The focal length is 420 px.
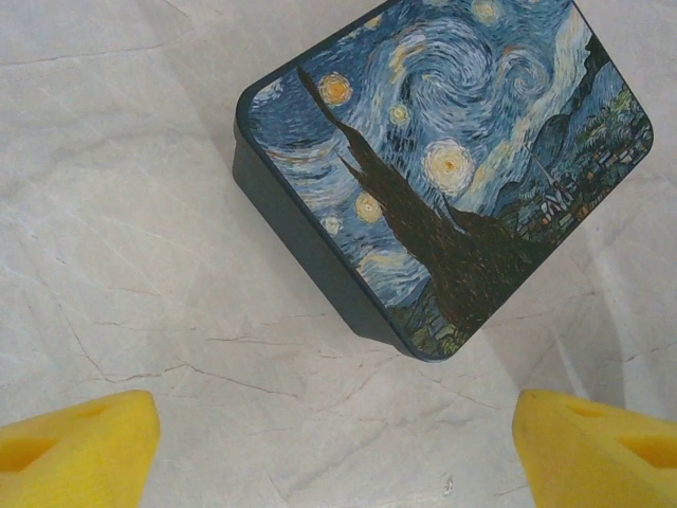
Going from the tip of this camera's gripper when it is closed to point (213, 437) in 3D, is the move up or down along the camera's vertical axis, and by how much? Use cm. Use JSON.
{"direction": "down", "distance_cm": 5.5}

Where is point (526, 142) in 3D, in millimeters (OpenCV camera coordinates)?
(85, -50, 182)

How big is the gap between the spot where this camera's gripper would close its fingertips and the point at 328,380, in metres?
0.135

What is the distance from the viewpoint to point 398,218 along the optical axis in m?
0.161

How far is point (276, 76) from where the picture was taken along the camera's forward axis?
15.1cm

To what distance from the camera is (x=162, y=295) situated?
0.205 metres

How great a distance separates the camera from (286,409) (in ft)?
0.709

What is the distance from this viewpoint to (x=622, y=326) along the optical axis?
0.932ft

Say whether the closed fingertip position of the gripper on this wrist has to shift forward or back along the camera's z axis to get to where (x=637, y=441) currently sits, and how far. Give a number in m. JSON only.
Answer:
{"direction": "back", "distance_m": 0.023}

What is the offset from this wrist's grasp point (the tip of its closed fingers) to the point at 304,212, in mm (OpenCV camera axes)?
(-11, -51, 58)

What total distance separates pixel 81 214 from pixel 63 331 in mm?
56

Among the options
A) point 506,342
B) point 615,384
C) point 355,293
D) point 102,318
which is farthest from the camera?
point 615,384

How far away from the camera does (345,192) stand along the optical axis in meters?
0.155

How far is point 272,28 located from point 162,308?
0.166m

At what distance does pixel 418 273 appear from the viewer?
6.36 inches

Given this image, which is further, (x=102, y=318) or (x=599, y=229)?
(x=599, y=229)

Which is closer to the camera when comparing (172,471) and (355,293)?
(355,293)

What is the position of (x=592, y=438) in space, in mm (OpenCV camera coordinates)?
(43, 30, 67)

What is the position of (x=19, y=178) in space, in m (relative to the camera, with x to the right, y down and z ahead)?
(-0.147, -0.036, 0.192)

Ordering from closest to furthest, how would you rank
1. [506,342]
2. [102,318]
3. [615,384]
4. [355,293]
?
[355,293] → [102,318] → [506,342] → [615,384]

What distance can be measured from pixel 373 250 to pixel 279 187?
0.042 metres

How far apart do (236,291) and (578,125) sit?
0.602 feet

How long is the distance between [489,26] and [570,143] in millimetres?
64

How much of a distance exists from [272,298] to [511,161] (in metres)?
0.133

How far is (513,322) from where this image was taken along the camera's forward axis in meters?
0.260

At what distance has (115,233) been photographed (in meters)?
0.202
